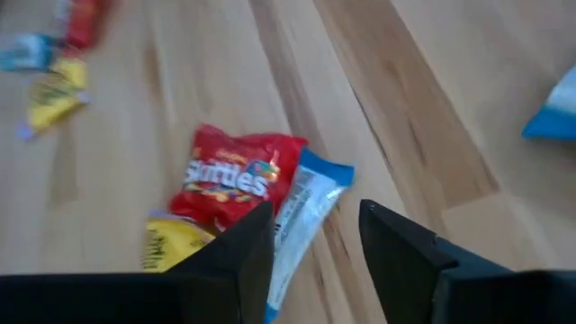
**Is the slim blue-and-white bar at (301, 210) nearer the camera than point (373, 103), or is it the reverse? Tell me briefly.**
The slim blue-and-white bar at (301, 210), it seems.

**Would the yellow packet at (176, 244) be more than 0.2 m from the camera in this shot?**
No

**Tell which is farther away: point (115, 162) or point (411, 81). Tell me briefly.**
Point (115, 162), by depth.

**Is it more than 0.2 m from the camera to point (224, 224)?**
No

**Give me the range from the camera to point (10, 151). In m, please. Answer in a sentence.**
It's roughly 0.279 m from the lens.

